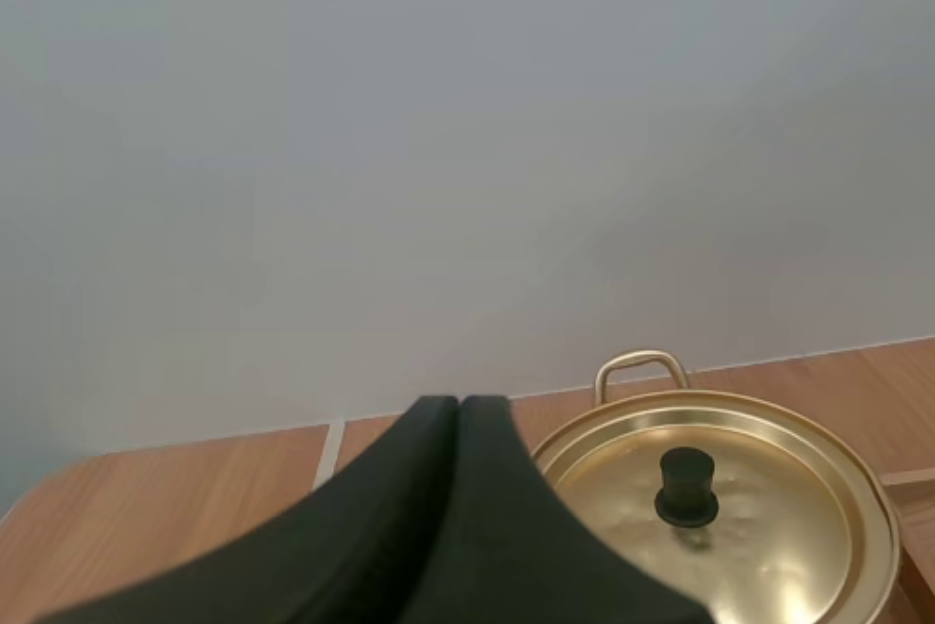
The span of the small black knob along its longest direction is 3.3 cm.
The physical width of the small black knob comes out to 2.0 cm.
From the viewpoint of this photo, the small black knob is 30.9 cm away.
